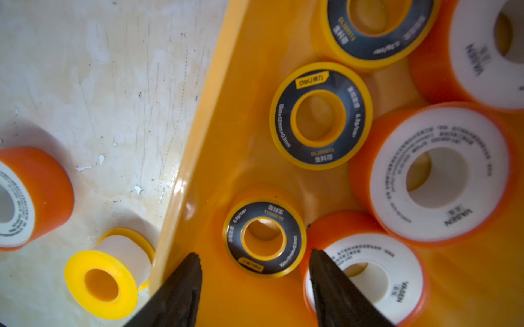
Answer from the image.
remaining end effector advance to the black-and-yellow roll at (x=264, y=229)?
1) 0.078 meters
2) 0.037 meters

2

